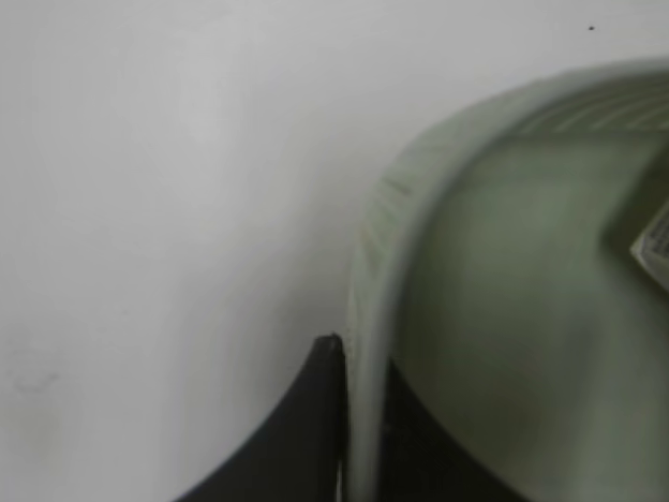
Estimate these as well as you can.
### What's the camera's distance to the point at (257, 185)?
That's 8.5 inches.

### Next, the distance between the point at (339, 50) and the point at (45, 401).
They're about 7.4 inches apart.

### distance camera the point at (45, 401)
I'd say 8.7 inches.

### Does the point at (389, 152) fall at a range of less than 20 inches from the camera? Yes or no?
yes

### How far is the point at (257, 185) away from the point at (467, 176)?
Estimated: 3.3 inches.

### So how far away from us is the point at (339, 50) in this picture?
I'd estimate 8.4 inches.

